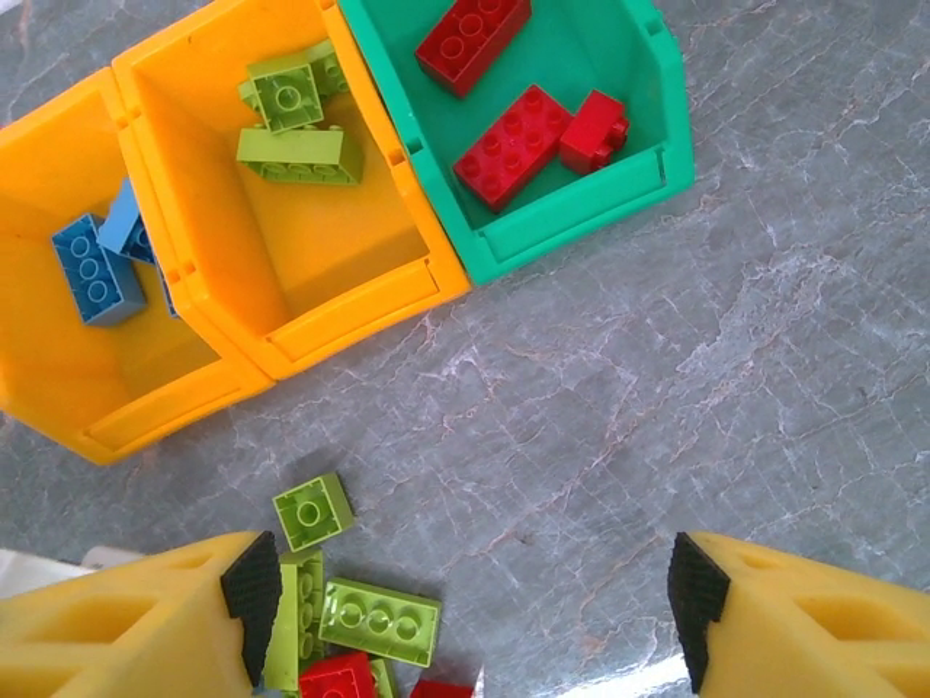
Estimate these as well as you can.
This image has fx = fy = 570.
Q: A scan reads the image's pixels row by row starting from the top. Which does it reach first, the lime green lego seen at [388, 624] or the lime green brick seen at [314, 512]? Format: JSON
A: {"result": "the lime green brick"}
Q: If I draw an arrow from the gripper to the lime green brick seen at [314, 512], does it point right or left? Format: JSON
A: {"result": "left"}
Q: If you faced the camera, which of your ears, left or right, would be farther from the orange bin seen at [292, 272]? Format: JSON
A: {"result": "left"}
